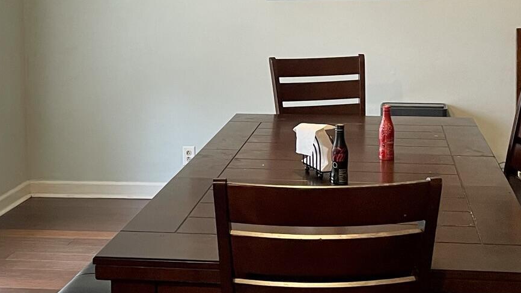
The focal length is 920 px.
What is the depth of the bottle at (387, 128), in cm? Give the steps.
Endpoints: (386, 103), (386, 161)
True span ~ 19.9 cm
Span in pixels = 161 - 103 = 58 px
Distance = focal length * true span / span in pixels = 920 * 19.9 / 58 = 315.7 cm
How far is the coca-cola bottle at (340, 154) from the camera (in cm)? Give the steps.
Endpoints: (340, 123), (339, 185)
True span ~ 18.8 cm
Span in pixels = sqrt((340 - 339)**2 + (185 - 123)**2) = 62 px
Distance = focal length * true span / span in pixels = 920 * 18.8 / 62 = 279.0 cm
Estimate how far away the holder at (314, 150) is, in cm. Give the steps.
Endpoints: (317, 123), (317, 176)
True span ~ 17.7 cm
Span in pixels = 176 - 123 = 53 px
Distance = focal length * true span / span in pixels = 920 * 17.7 / 53 = 307.2 cm
